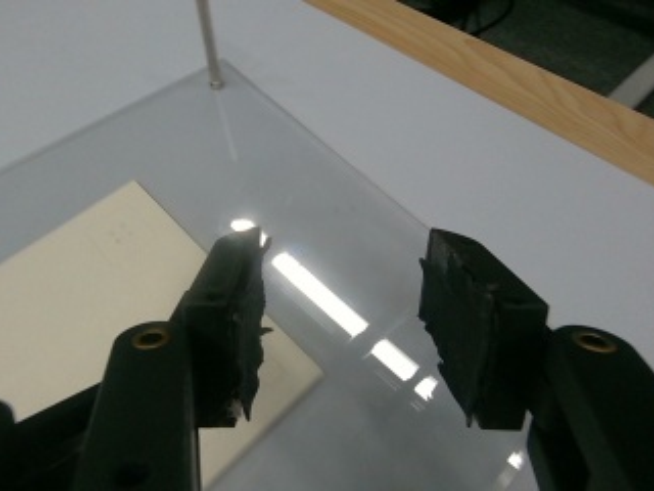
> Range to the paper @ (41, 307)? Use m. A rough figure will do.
0.18 m
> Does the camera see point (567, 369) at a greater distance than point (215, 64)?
no
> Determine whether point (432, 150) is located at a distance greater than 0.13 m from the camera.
yes
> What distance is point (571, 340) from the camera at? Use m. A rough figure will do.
0.07 m
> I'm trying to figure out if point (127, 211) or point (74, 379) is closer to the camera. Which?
point (74, 379)
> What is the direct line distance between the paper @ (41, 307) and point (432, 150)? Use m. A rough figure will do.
0.20 m
